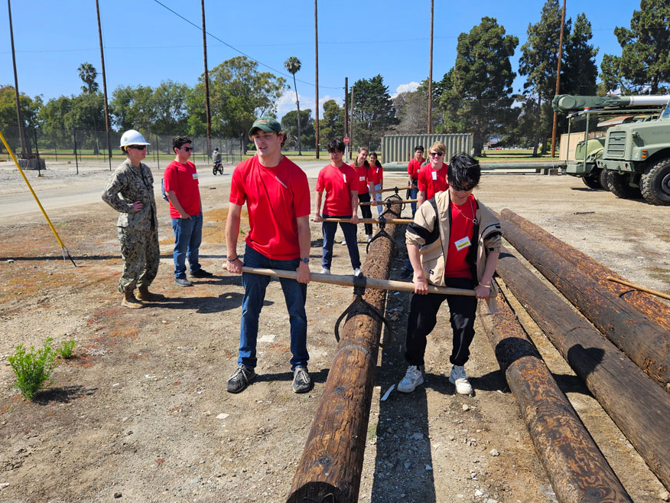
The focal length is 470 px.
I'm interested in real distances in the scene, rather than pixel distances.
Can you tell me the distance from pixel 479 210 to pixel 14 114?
8658 centimetres

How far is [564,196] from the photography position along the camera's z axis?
15761 mm

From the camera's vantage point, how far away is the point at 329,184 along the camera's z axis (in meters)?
6.55

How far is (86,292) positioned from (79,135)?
136ft

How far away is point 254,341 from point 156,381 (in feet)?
2.80

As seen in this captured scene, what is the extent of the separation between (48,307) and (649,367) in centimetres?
589

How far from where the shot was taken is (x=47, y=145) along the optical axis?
139ft

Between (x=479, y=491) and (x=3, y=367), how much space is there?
3.87m

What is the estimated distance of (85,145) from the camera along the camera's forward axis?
4191 centimetres

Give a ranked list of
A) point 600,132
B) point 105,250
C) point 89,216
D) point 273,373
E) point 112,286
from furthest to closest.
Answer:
point 600,132
point 89,216
point 105,250
point 112,286
point 273,373

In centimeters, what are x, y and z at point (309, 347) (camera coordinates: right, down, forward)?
(-24, 90, 447)

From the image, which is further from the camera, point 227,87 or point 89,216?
point 227,87

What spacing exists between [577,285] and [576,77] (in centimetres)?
5433

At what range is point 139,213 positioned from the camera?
5.13m

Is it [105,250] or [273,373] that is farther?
[105,250]

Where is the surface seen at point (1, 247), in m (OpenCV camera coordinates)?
(-5.75, -0.07, 8.24)

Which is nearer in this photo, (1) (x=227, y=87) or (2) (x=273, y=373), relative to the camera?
(2) (x=273, y=373)

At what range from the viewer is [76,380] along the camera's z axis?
3794 millimetres

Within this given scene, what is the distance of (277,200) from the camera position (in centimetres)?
342

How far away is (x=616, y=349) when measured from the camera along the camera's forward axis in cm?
361

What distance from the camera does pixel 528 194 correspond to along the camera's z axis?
16.6 metres

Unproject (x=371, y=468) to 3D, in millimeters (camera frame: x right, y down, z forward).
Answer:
(216, 1287, 2818)

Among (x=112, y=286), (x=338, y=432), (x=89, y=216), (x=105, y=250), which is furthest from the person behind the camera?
(x=89, y=216)
